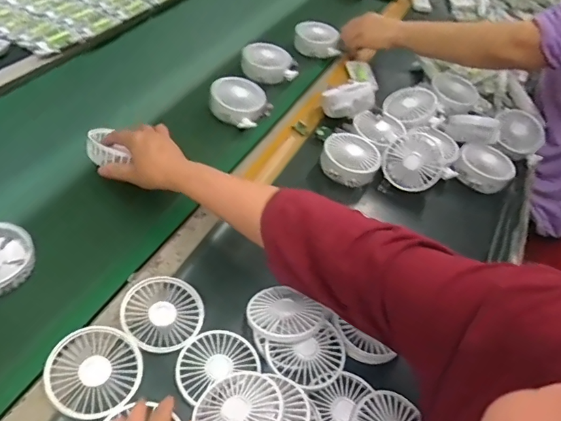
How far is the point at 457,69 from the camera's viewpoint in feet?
2.796

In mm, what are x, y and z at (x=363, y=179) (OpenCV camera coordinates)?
(123, -46, 665)

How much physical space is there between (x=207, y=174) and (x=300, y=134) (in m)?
0.273

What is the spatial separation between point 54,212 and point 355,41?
67.0 centimetres

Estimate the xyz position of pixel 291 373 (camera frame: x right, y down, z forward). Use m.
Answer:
(0.012, 0.181, 0.481)

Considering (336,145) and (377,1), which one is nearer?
(336,145)

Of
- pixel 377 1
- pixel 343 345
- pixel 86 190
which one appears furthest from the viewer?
pixel 377 1

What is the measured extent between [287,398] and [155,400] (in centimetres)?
13.2

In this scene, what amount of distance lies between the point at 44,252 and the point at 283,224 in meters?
0.432

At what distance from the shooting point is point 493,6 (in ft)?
3.751

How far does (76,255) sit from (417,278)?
552mm

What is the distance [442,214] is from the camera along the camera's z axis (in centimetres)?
69.8

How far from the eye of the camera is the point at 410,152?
0.675 m

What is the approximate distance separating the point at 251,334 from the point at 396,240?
209 mm

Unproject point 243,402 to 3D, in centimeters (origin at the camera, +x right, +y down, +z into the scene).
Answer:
(-3.5, 18.0, 40.5)

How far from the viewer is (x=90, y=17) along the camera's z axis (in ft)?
2.817

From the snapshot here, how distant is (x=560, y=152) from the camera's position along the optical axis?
0.888 m

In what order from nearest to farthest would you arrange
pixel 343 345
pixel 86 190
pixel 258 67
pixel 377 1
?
1. pixel 343 345
2. pixel 86 190
3. pixel 258 67
4. pixel 377 1

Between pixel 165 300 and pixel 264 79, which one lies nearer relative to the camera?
pixel 165 300

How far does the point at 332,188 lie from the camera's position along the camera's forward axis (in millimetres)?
693

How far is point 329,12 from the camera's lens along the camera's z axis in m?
1.202

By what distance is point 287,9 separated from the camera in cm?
136.8

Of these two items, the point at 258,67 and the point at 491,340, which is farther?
the point at 258,67
